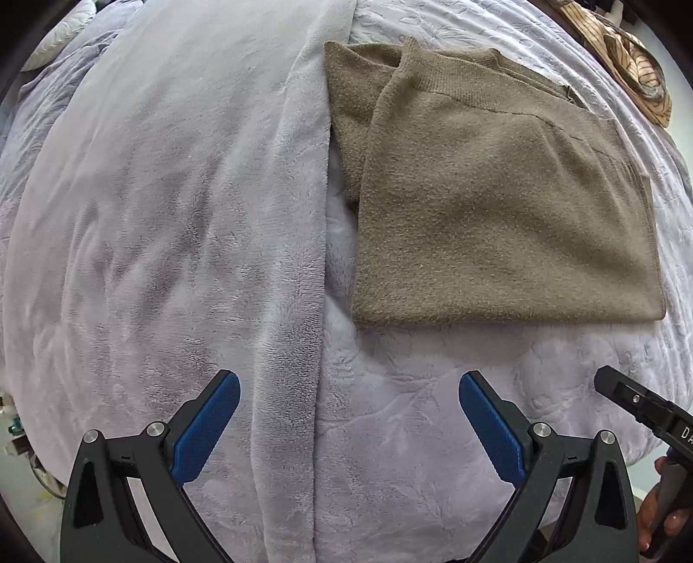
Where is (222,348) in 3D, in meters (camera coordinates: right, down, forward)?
(-0.080, 0.036, 0.156)

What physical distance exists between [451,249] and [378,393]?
98 millimetres

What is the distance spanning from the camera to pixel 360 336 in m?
0.159

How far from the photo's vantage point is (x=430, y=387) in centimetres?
15.7

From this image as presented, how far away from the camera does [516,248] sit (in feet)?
0.533

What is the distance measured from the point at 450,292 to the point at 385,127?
0.387 ft

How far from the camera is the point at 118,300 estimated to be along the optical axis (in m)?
0.158

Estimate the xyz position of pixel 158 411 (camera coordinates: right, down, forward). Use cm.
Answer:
(-13.8, 8.6, 14.4)

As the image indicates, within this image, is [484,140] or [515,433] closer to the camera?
[515,433]

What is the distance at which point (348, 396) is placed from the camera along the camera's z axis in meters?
0.152

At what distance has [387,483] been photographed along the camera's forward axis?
0.470 feet

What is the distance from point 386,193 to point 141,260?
0.619ft

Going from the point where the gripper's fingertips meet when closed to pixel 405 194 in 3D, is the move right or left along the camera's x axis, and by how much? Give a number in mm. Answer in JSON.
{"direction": "right", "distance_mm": 35}

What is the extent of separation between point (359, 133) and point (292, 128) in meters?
0.050

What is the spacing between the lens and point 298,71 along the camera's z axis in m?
0.172

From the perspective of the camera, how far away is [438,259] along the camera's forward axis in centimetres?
15.2

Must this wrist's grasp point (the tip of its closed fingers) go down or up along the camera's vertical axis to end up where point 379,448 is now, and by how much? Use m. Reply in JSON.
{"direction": "down", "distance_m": 0.064}

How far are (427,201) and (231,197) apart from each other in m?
0.131

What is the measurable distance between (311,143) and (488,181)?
0.130 m

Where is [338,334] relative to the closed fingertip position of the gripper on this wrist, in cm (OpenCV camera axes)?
(-0.6, -1.0, 2.9)

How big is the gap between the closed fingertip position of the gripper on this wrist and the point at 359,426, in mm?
52

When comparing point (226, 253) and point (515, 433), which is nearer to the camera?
point (515, 433)

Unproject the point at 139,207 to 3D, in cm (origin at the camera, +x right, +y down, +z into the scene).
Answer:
(-17.3, -7.1, 16.4)

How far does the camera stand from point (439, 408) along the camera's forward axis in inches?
6.10
